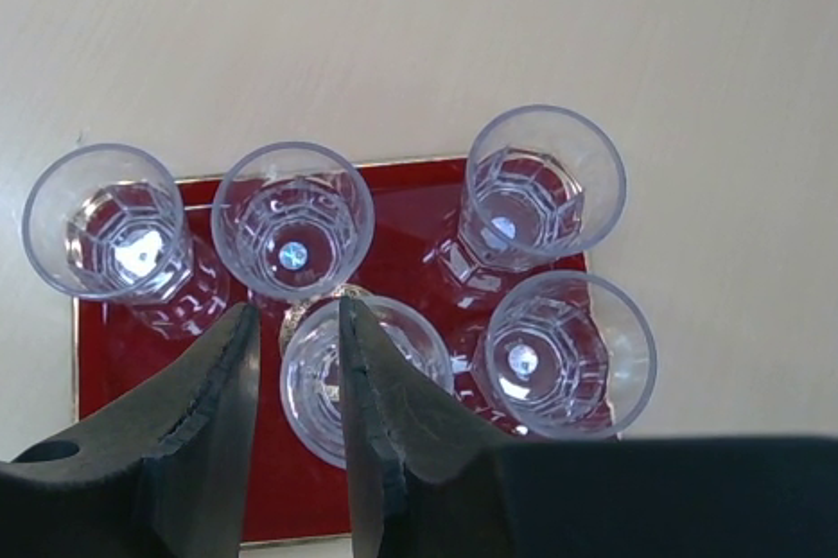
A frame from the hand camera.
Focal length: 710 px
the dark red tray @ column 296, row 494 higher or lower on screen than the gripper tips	lower
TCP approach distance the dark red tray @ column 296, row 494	30 millimetres
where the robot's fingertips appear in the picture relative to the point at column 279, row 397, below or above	above
